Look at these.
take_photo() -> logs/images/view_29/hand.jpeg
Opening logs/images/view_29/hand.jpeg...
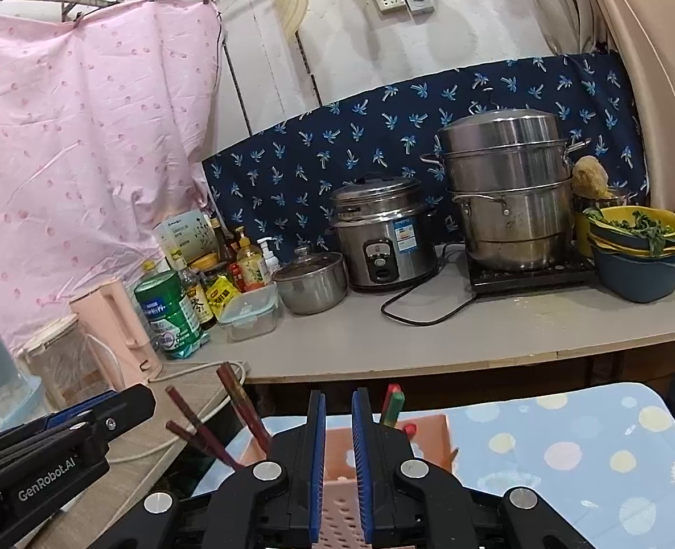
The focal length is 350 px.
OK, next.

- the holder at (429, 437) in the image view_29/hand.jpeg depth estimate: 0.282 meters
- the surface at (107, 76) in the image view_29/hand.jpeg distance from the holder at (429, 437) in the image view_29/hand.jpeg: 1.219 meters
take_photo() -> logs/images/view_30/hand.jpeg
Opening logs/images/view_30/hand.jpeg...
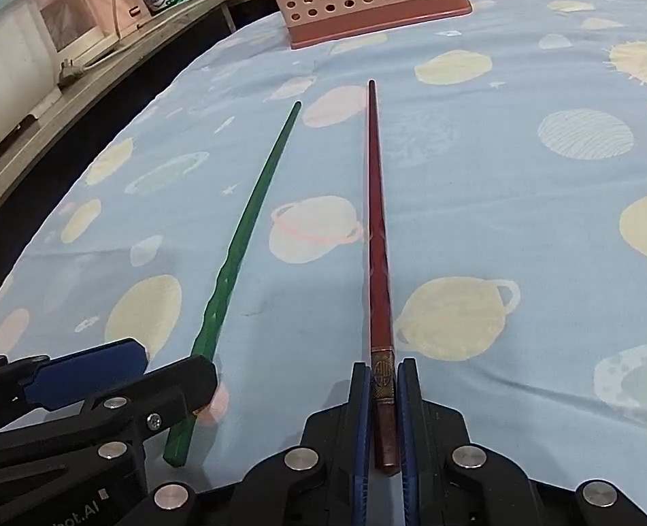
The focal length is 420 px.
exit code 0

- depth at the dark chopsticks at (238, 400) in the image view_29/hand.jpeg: 0.306 meters
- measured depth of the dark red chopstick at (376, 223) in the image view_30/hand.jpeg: 0.171 meters
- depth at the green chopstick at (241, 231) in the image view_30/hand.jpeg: 0.208 meters
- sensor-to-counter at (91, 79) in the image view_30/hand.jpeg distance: 0.451 meters
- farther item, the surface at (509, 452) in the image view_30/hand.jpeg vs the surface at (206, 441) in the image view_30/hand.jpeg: the surface at (206, 441) in the image view_30/hand.jpeg
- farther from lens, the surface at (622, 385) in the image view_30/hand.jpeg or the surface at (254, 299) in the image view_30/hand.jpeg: the surface at (254, 299) in the image view_30/hand.jpeg
